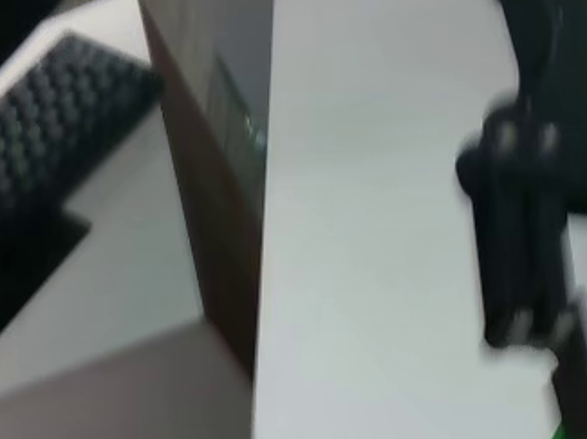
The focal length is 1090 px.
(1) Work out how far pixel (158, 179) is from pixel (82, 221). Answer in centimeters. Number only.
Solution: 6.3
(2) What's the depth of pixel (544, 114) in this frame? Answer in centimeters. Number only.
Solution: 24.6
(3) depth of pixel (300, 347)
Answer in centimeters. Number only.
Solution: 44.2
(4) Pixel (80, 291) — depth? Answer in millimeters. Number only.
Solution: 776
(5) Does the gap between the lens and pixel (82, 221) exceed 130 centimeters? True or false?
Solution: False
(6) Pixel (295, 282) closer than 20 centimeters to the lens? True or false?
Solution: False
